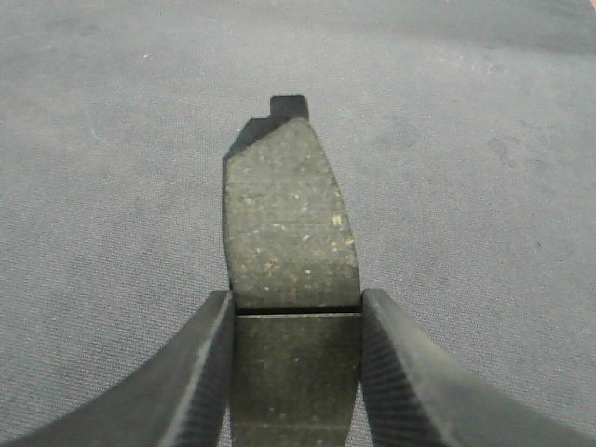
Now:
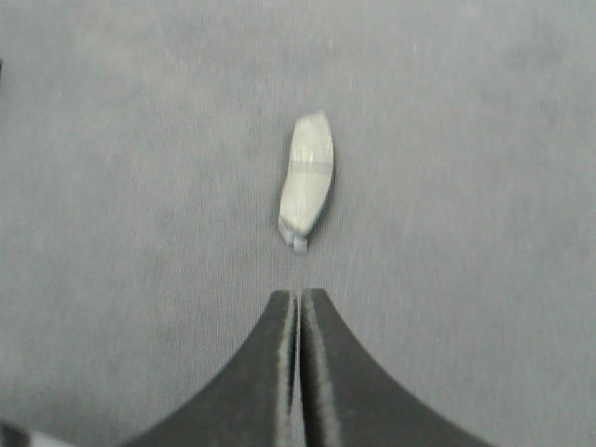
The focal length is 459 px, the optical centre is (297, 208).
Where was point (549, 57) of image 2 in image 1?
[407, 143]
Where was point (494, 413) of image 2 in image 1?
hidden
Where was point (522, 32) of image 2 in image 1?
[386, 126]
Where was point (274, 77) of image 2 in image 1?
[188, 152]
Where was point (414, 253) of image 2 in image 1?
hidden
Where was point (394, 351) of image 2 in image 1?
hidden
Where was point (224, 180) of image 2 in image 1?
[137, 230]
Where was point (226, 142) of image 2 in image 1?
[141, 200]
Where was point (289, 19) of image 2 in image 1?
[202, 111]
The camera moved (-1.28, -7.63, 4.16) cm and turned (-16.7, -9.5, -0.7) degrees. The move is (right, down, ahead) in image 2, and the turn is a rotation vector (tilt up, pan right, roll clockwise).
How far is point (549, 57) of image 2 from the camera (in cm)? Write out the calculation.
In image 1: (407, 143)
Lens distortion: small
With the camera's turn undone = (407, 143) rotated by (16.7, 9.5, 0.7) degrees = (509, -11)
Shift in y = -11 - 57 = -68 px
Pixels from centre = -11 - 208 = -219 px
Depth = (focal length · move down - pixels from centre · move ahead) / shift = (459 · (-7.63) - (-219) · 4.16) / (-68) = (-3502.17 - (-911.04)) / (-68) = -2591.13 / (-68) = 38.1 cm
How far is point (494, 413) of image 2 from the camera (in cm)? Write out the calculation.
In image 1: hidden, so can't triangulate
Estimated depth ≈ 27.5 cm
